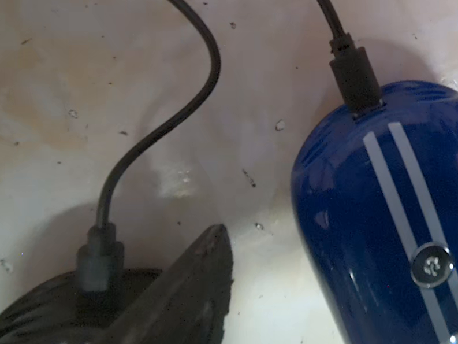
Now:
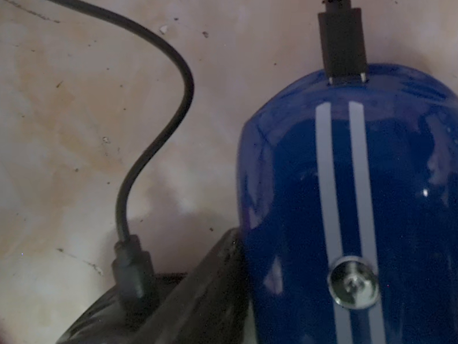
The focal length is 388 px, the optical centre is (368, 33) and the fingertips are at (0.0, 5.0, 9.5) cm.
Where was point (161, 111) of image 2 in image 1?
[156, 94]
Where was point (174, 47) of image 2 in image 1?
[210, 31]
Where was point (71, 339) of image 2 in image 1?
out of view
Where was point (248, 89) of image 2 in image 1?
[263, 87]
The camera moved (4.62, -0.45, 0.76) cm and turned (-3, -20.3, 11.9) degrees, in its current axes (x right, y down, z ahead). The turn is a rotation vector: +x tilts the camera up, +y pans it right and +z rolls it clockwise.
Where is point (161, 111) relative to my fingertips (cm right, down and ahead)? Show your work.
In image 1: (156, 94)
Lens distortion: small
Corrected for the turn = (156, 94) rotated by (3, 20.3, -11.9) degrees = (324, 92)
Disparity in x = 324 - 161 = 163 px
Pixels from centre = 324 - 368 = -44 px
Depth = (focal length * move right - pixels from centre * move ahead) / disparity = (388 * 4.62 - (-44) * 0.76) / 163 = (1792.56 - (-33.44)) / 163 = 1826 / 163 = 11.2 cm
Right of the camera: about -6.0 cm
Down from the camera: about 2.1 cm
Offset = (right, down, depth) - fingertips = (-6.0, 2.1, 11.2) - (0.0, 5.0, 9.5) = (-6.0, -2.9, 1.7) cm
Is that point where the fingertips would close? no
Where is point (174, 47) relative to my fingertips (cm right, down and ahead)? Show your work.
In image 1: (210, 31)
Lens distortion: small
Corrected for the turn = (210, 31) rotated by (3, 20.3, -11.9) degrees = (355, 28)
Disparity in x = 355 - 174 = 181 px
Pixels from centre = 355 - 368 = -13 px
Depth = (focal length * move right - pixels from centre * move ahead) / disparity = (388 * 4.62 - (-13) * 0.76) / 181 = (1792.56 - (-9.88)) / 181 = 1802.44 / 181 = 10.0 cm
Right of the camera = (x - centre x) * depth / focal length = (174 - 368) * 10.0 / 388 = -5.0 cm
Down from the camera = (y - centre y) * depth / focal length = (47 - 33) * 10.0 / 388 = 0.4 cm
Offset = (right, down, depth) - fingertips = (-5.0, 0.4, 10.0) - (0.0, 5.0, 9.5) = (-5.0, -4.6, 0.5) cm
Is that point where the fingertips would close? no
